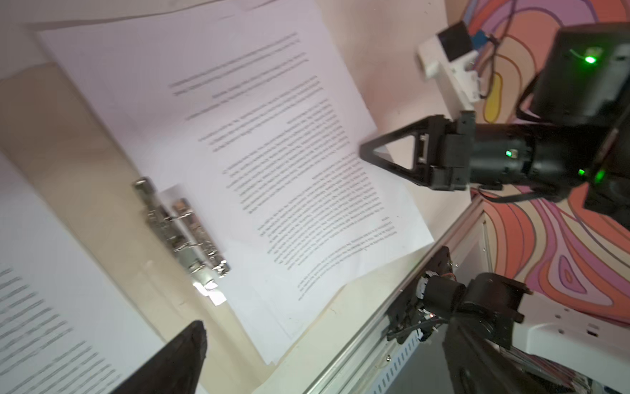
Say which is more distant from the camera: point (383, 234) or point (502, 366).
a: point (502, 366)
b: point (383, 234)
b
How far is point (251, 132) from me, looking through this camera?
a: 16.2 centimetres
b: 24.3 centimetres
b
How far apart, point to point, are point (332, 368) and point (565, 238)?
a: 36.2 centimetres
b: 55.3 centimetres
b
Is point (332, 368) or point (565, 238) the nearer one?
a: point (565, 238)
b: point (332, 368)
b
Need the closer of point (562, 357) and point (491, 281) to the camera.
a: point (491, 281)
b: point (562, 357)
b
